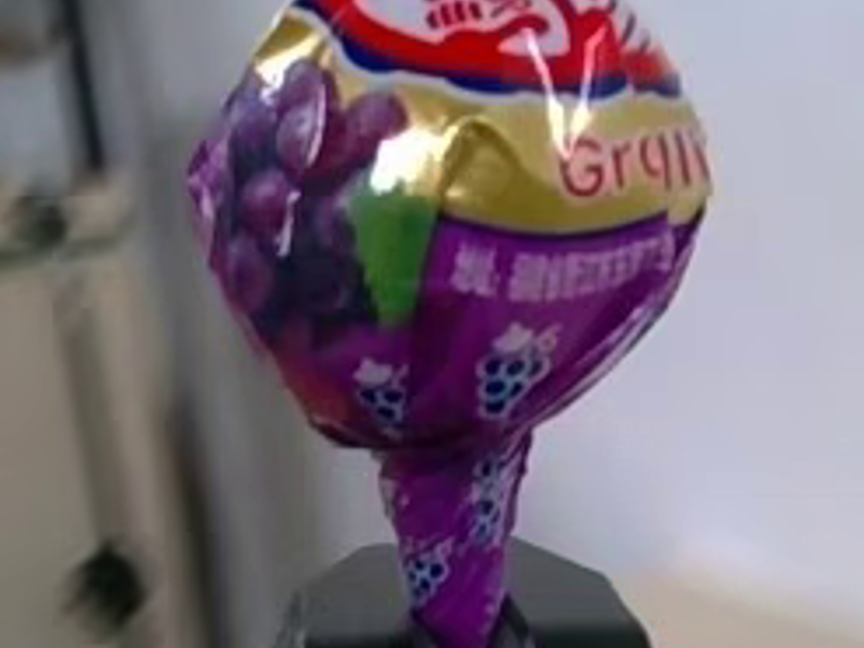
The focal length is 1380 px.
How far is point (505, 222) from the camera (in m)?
0.072
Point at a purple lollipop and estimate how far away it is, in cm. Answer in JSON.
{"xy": [445, 215], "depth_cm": 7.1}
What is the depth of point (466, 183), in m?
0.072
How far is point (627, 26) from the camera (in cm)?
7.9
